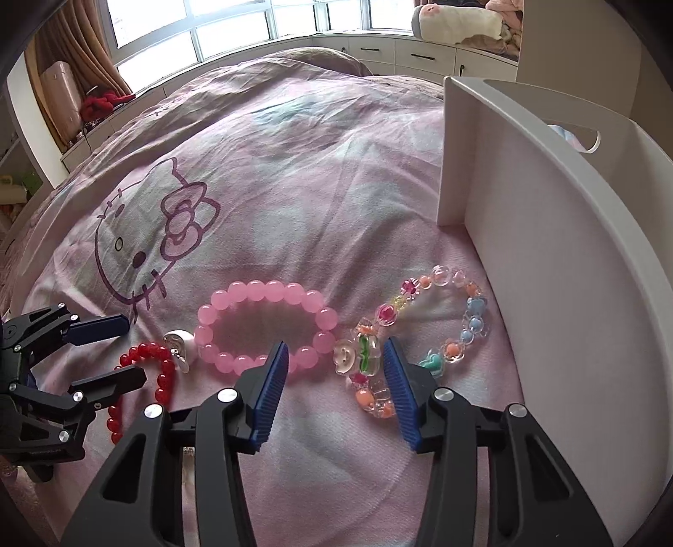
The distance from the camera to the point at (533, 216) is 7.0 centimeters.
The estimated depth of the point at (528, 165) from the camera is 6.2 centimeters.
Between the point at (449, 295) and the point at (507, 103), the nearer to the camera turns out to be the point at (507, 103).
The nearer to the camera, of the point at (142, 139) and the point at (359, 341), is the point at (359, 341).
